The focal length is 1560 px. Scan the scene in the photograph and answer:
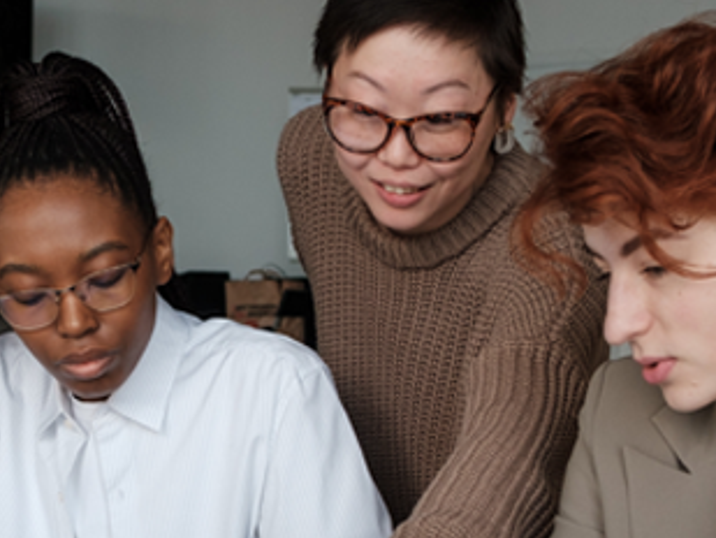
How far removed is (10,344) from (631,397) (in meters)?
0.83

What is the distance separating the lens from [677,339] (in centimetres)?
141

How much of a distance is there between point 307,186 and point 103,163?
401 mm

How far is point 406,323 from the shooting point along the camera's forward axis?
1.94 meters

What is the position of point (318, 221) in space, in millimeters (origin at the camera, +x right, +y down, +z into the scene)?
(-53, -63, 2098)

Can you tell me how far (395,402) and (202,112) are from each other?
9113mm

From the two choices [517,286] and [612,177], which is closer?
[612,177]

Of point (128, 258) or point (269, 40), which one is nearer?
point (128, 258)

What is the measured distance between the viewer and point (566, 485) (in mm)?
1642

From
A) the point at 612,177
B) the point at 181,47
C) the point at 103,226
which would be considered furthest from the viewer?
the point at 181,47

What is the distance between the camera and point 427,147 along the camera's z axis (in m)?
1.75

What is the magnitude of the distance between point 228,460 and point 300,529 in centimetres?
13

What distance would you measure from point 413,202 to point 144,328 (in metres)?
0.35

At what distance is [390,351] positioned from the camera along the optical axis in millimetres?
1964

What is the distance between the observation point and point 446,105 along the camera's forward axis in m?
1.74

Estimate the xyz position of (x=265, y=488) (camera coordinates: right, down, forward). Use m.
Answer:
(-0.11, 0.26, 1.86)

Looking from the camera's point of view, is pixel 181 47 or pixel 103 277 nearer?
pixel 103 277

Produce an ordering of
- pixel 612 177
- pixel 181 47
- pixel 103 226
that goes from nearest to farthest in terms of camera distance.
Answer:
pixel 612 177
pixel 103 226
pixel 181 47

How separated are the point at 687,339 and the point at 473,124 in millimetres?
450

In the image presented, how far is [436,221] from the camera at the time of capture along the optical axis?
6.11 feet

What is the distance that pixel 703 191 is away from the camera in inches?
53.8

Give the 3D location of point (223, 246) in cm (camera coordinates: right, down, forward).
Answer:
(-95, -15, 1102)

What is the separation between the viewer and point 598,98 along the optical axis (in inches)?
56.6
